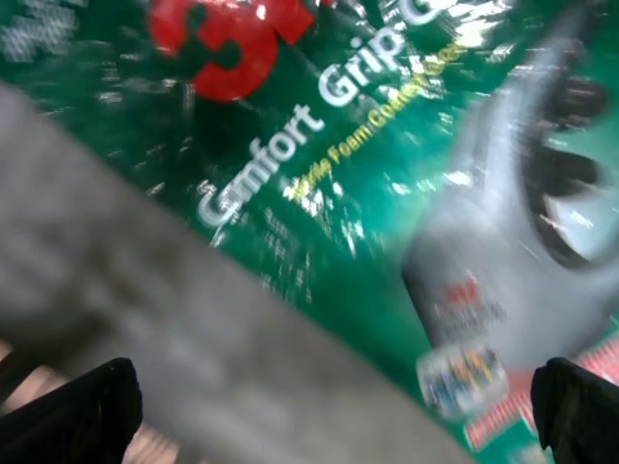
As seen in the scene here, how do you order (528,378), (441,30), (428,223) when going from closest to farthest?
(441,30) → (428,223) → (528,378)

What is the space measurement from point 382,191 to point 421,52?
41 millimetres

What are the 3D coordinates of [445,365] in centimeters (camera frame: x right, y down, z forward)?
(5.2, 5.1, 15.5)

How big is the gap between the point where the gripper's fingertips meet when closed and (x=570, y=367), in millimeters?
50

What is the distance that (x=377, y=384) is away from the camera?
0.16 m

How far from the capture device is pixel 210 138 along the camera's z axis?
0.412 feet

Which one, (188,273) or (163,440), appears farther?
(163,440)

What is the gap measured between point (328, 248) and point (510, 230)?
0.06 m

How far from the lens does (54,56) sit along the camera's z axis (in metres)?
0.12

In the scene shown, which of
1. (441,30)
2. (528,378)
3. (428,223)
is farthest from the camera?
(528,378)

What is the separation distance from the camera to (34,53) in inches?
4.73

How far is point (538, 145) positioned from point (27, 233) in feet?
0.53

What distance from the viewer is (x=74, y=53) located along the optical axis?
4.69 inches

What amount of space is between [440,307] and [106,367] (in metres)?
0.10

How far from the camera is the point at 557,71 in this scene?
0.11 metres

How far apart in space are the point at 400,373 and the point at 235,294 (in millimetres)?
69

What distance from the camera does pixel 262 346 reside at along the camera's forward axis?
0.16 meters

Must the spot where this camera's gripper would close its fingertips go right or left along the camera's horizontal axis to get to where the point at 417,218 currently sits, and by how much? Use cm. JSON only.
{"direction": "right", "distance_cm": 2.8}

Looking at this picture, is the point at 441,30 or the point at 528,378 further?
the point at 528,378

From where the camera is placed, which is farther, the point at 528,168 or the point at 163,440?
the point at 163,440

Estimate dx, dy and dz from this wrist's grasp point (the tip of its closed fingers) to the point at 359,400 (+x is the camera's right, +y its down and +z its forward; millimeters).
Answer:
(13, 32, 68)

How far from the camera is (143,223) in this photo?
138mm

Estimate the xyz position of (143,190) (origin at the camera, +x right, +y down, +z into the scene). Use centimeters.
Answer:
(-5.1, -1.3, 13.4)

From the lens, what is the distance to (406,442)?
17.0cm

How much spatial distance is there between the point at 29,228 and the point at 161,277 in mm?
43

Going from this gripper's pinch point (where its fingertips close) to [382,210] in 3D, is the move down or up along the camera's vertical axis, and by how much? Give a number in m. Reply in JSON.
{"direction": "up", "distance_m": 0.041}

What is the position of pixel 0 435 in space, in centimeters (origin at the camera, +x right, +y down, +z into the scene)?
(-4.6, 3.0, 6.5)
